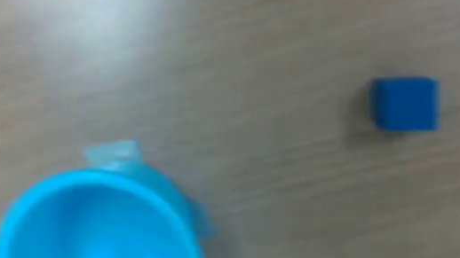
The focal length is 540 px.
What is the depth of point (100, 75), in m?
0.313
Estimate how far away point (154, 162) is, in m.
0.320
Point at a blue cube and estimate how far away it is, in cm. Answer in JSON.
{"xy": [403, 102], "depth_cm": 27.6}
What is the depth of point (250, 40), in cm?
30.2
